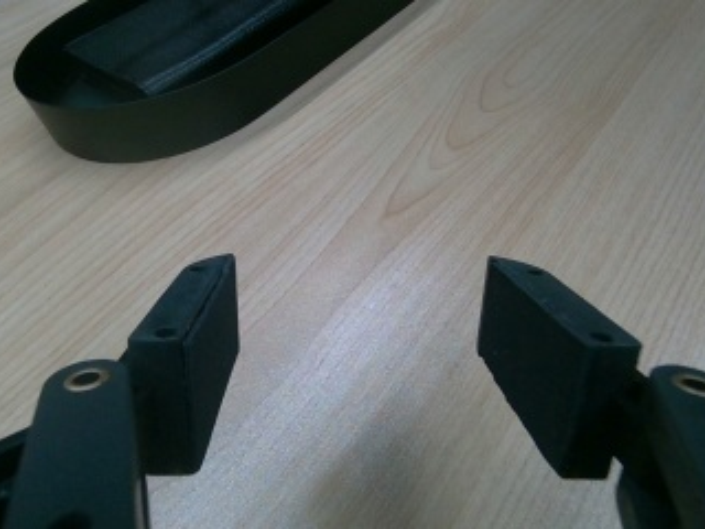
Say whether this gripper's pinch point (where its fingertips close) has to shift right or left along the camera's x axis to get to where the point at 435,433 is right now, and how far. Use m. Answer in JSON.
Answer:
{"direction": "right", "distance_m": 0.022}

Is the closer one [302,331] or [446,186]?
[302,331]

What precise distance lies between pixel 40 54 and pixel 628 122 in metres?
0.30

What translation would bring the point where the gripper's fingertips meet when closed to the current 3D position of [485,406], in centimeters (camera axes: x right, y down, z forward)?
(3.6, 3.2, 2.1)

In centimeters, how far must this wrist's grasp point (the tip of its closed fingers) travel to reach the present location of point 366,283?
5.2

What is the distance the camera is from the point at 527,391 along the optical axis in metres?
0.09

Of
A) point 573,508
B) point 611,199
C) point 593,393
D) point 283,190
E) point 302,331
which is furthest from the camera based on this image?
point 283,190

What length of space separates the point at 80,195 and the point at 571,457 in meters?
0.22

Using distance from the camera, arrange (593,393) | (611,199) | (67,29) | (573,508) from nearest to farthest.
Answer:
1. (593,393)
2. (573,508)
3. (611,199)
4. (67,29)

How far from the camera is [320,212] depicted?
190mm

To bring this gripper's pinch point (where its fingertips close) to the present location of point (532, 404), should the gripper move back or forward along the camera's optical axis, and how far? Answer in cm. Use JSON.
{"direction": "back", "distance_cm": 2.9}

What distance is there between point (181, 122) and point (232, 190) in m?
0.04

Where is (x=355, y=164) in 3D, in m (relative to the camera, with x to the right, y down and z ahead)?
(0.001, -0.043, 0.206)

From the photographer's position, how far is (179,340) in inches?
2.69

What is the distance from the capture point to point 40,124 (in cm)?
26.0

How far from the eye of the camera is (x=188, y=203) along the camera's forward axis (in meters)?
0.20

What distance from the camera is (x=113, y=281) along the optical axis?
0.18 metres

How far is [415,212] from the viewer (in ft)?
0.60

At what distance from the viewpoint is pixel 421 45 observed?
0.862 ft

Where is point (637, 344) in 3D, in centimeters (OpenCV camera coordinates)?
(4.0, 1.1, 7.0)

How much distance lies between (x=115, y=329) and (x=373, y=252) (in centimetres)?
9.6

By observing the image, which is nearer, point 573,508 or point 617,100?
point 573,508

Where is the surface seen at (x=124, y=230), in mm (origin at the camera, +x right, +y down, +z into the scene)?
(-97, -15, 196)

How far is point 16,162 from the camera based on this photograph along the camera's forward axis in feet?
0.78

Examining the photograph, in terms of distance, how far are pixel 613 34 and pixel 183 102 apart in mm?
212

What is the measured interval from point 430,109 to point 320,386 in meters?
0.14

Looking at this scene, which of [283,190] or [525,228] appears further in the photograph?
[283,190]
